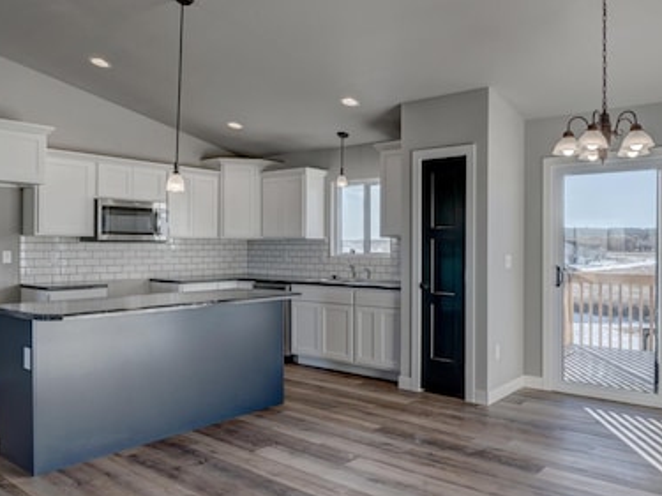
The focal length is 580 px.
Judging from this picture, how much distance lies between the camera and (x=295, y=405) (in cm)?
488

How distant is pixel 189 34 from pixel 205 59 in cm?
39

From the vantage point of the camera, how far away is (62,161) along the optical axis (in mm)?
6033

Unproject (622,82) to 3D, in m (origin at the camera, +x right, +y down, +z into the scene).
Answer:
(2.19, -1.25, 4.10)

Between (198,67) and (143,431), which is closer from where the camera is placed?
(143,431)

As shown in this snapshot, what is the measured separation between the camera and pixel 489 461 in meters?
3.44

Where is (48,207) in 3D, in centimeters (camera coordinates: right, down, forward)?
(-267, -39, 594)

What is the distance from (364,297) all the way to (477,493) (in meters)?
2.93

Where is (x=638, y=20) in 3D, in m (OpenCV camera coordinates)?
(1.87, -1.39, 3.30)

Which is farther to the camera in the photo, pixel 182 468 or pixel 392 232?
pixel 392 232

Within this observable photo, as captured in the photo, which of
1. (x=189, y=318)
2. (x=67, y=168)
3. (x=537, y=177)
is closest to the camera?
(x=189, y=318)

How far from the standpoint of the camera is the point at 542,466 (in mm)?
3312

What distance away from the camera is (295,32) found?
14.1 ft

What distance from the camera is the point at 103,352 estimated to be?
3.84 m

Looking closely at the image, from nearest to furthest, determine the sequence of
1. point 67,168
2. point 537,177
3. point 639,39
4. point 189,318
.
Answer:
point 639,39
point 189,318
point 537,177
point 67,168

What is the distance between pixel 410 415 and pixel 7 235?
420 centimetres

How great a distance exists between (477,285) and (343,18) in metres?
2.32

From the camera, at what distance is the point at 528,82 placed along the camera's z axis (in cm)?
439

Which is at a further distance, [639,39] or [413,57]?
[413,57]

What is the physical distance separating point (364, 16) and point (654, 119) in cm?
249

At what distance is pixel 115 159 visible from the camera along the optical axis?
6.39 meters

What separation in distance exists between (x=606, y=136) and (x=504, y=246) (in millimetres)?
2301

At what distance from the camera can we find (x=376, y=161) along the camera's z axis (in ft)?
21.4
